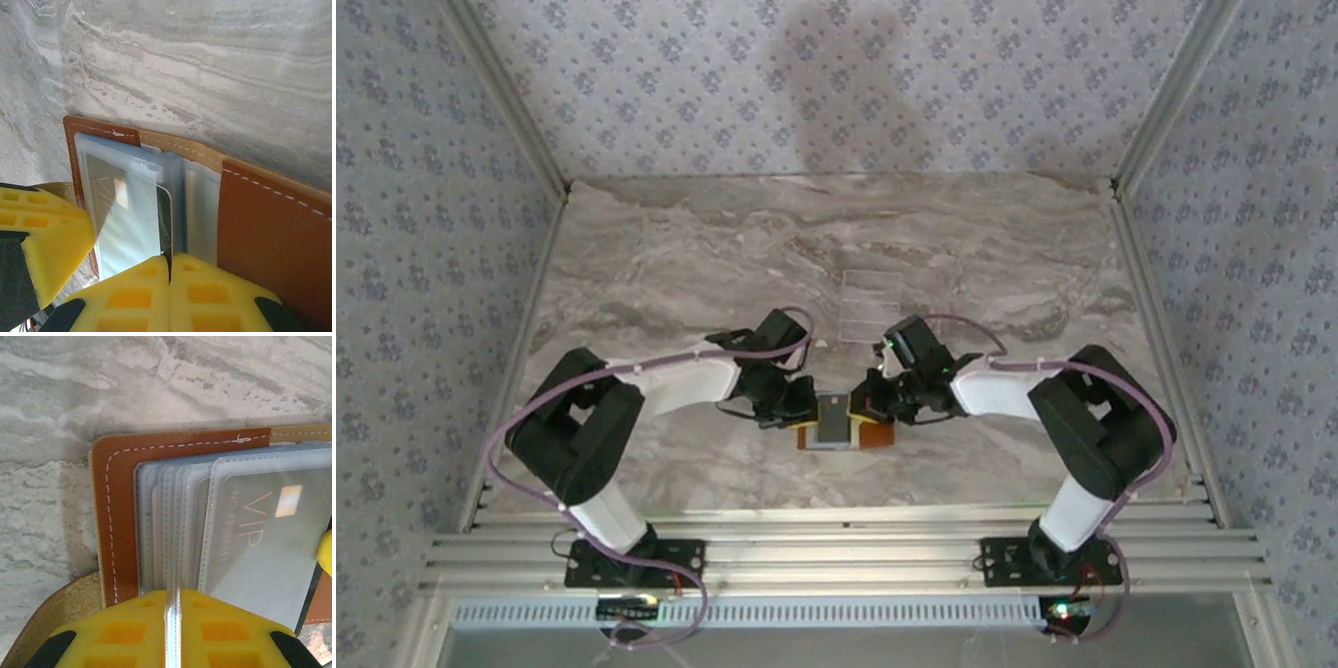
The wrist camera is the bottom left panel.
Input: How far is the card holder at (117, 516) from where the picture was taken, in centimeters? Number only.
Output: 7.5
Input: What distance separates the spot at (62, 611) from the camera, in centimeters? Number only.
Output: 8.0
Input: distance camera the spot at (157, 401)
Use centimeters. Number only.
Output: 7.2
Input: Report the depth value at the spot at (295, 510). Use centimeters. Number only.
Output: 9.0
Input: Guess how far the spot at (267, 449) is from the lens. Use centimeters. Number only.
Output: 8.2
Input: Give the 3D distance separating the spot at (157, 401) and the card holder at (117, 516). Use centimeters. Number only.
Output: 3.3
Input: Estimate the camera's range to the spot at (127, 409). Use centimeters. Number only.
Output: 6.9
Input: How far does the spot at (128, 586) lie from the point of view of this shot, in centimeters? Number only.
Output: 8.6
